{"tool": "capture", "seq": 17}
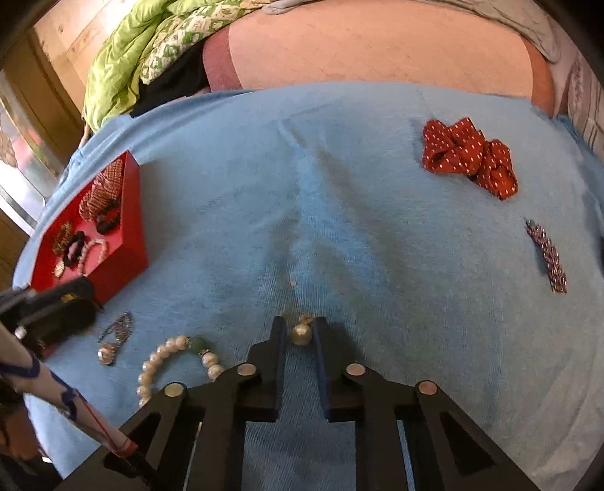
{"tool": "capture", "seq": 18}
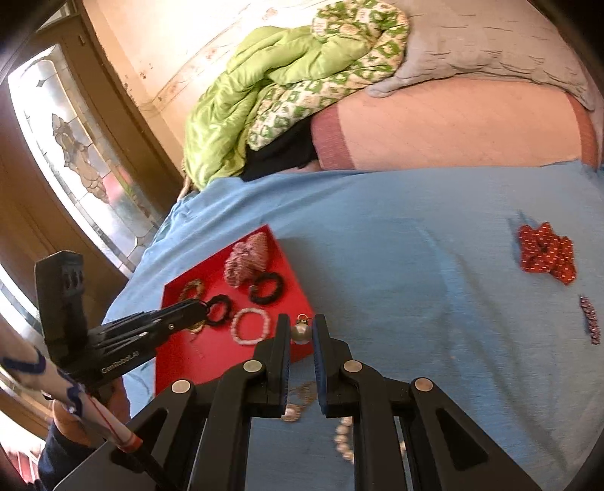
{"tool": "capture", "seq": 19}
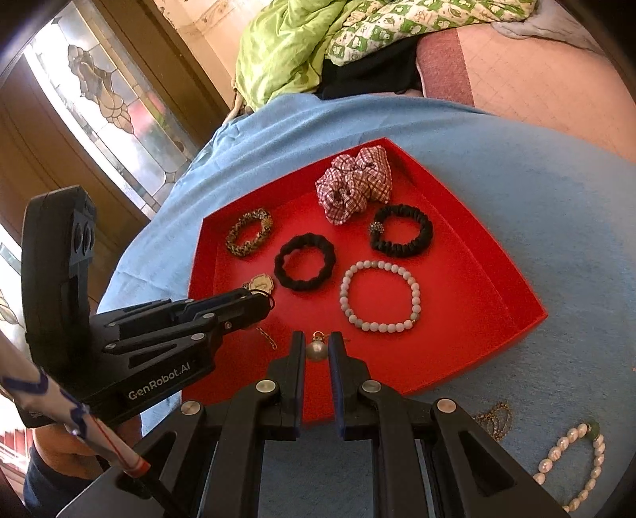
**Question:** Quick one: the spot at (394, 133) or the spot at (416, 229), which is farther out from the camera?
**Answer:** The spot at (394, 133).

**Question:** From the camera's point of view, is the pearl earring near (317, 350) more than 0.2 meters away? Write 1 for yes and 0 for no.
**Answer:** 0

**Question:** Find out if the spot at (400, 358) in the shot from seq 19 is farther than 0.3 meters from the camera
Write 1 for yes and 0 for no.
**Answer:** 0

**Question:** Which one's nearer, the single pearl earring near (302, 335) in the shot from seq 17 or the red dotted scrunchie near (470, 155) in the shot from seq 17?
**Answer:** The single pearl earring.

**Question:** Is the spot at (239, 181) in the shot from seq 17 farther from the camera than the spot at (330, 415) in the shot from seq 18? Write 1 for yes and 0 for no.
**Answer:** 1

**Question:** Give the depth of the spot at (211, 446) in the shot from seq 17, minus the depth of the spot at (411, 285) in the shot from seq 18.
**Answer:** -0.20 meters.

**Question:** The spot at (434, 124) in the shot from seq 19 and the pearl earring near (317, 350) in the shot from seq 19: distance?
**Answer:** 0.35 meters.

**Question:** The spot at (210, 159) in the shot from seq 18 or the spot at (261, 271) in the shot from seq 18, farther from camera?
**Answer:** The spot at (210, 159) in the shot from seq 18.

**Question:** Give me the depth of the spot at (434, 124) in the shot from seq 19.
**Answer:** 0.28 meters.

